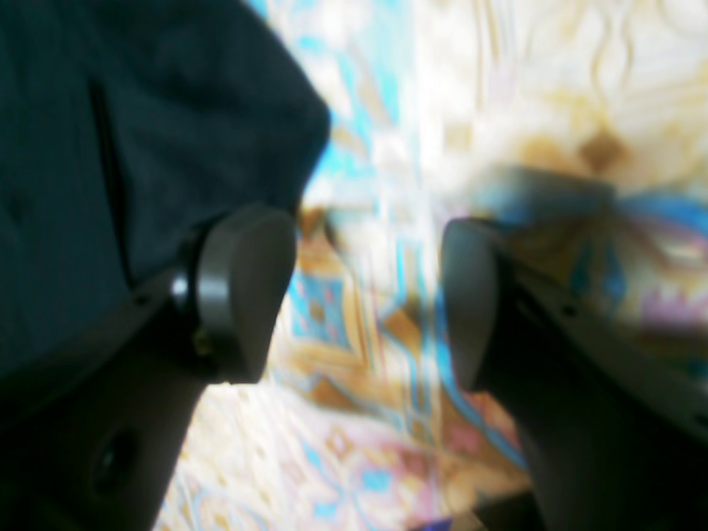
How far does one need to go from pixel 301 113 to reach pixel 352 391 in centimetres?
9.9

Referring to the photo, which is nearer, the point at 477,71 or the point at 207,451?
the point at 477,71

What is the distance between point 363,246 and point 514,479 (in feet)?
0.29

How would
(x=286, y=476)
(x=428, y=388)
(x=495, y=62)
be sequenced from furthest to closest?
(x=286, y=476) > (x=428, y=388) > (x=495, y=62)

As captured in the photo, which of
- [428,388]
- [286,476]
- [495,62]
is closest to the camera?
[495,62]

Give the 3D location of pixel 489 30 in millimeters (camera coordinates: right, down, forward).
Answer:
(31, -53, 92)

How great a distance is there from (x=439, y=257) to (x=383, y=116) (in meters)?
0.04

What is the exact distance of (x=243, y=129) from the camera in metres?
0.12

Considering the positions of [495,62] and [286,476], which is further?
[286,476]

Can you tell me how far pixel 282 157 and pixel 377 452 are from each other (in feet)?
0.37

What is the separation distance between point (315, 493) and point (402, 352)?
0.09m

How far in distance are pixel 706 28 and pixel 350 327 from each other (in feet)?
0.38

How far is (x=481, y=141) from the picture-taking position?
10.2cm

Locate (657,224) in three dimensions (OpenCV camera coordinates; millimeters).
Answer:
(68, -9, 90)

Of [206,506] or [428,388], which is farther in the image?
[206,506]

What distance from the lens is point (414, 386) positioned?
13.7cm

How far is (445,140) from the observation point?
105mm

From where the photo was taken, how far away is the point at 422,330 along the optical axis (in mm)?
128

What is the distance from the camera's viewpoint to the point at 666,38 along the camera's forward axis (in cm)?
7.9

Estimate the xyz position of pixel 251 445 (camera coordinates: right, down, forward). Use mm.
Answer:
(-50, 87, 195)

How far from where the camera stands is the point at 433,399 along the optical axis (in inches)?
5.33

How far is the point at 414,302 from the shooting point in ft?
0.41

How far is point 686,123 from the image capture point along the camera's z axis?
0.270 ft
